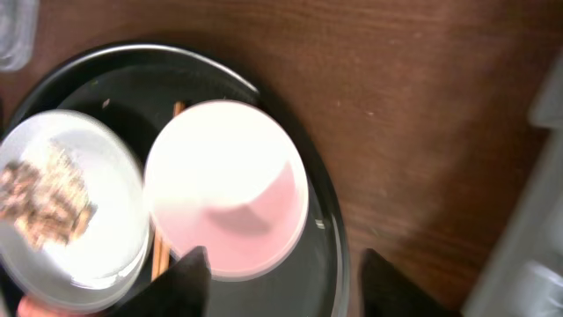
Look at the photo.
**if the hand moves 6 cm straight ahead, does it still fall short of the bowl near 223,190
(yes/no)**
Yes

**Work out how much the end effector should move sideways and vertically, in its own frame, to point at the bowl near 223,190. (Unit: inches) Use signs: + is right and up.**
-1.9, -2.2

